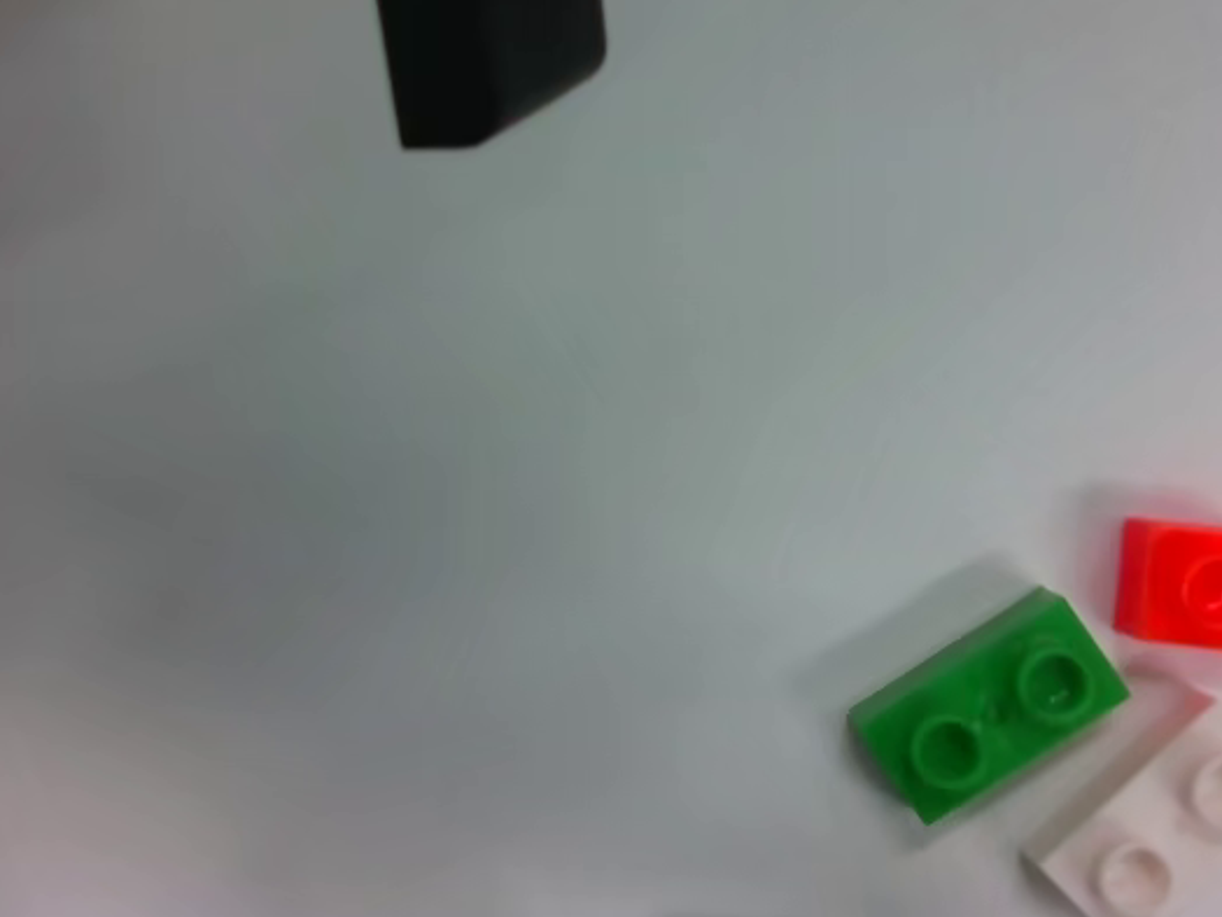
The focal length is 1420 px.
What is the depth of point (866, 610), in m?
0.193
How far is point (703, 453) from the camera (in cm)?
19.5
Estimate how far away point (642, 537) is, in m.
0.195
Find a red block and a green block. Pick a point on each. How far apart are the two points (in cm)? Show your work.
Red block: pixel (1190, 577), depth ~ 17.9 cm
Green block: pixel (1029, 680), depth ~ 18.2 cm
Offset in the image plane ~ 2.3 cm
Depth offset = 18.2 - 17.9 = 0.3 cm
Total distance = sqrt(offset in the image plane**2 + depth offset**2) = sqrt(2.3**2 + 0.3**2) = 2.3 cm
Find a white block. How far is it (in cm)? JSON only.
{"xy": [1143, 845], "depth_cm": 17.7}
